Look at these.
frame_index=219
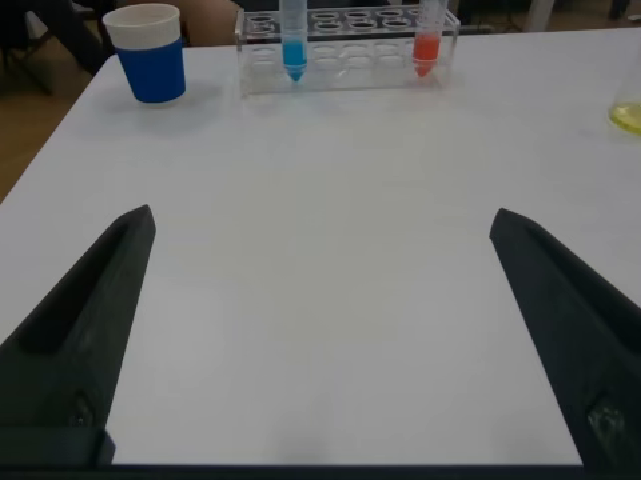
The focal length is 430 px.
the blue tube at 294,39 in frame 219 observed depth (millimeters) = 455
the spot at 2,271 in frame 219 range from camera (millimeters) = 286
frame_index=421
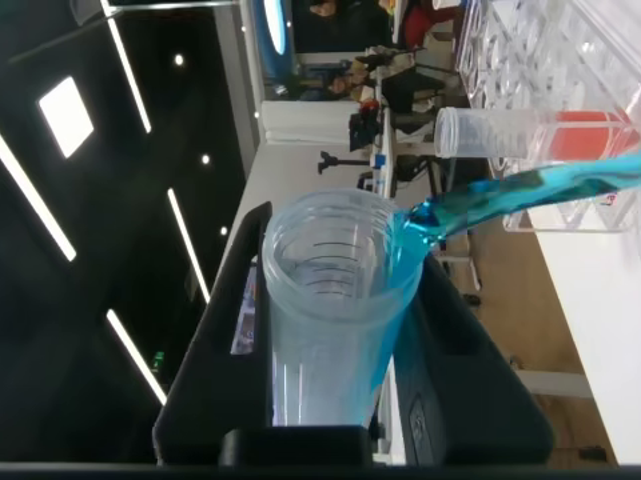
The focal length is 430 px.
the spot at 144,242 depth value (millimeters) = 4097
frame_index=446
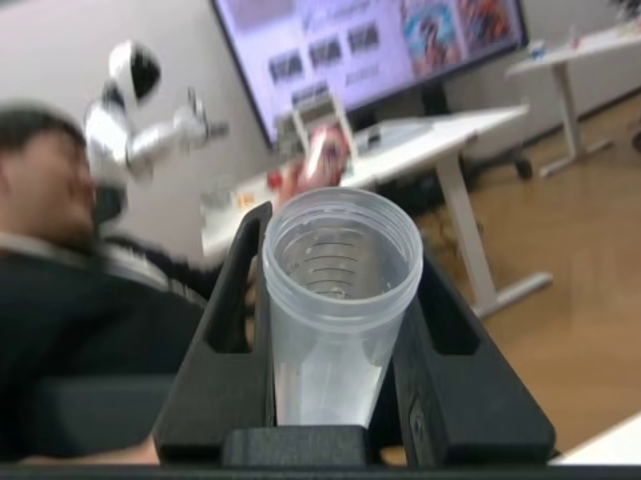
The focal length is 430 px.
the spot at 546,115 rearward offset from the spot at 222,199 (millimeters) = 1506
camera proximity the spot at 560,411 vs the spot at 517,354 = spot at 560,411
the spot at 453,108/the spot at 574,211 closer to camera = spot at 574,211
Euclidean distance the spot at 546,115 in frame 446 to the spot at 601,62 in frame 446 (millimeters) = 647
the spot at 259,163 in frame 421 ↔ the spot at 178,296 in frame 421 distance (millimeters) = 1753
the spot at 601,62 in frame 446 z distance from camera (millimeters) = 3593
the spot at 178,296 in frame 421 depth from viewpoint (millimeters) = 4561
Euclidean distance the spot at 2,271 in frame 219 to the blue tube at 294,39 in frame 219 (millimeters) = 350
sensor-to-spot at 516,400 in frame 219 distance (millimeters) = 233
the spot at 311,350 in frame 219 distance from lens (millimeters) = 250
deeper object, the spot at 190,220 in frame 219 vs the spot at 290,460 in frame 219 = spot at 190,220 in frame 219
